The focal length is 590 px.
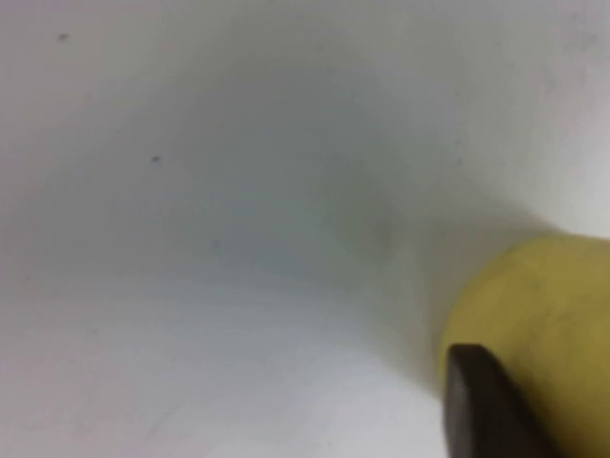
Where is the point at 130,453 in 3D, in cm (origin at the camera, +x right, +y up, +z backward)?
(-3.9, -5.0, -13.4)

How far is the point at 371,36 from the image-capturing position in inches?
5.22

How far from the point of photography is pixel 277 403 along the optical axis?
0.463 ft

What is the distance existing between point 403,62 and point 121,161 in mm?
66

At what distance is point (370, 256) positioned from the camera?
0.464ft

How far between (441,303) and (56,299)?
0.292ft

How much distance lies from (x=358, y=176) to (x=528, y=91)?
4.7cm

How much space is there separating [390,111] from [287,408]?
7.4cm

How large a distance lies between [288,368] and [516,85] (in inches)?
3.41

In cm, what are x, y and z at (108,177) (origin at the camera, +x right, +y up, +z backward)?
(-4.0, 1.1, -12.3)

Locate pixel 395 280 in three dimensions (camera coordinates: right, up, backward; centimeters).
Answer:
(2.2, -1.3, -14.4)

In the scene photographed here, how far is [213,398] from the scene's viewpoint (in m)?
0.137

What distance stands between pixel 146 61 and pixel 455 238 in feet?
0.269

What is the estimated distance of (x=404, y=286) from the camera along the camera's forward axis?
0.477 feet

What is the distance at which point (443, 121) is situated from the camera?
14.1 centimetres

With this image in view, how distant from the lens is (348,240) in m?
0.139

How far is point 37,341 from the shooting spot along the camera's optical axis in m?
0.124

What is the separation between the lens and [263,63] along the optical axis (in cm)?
12.7
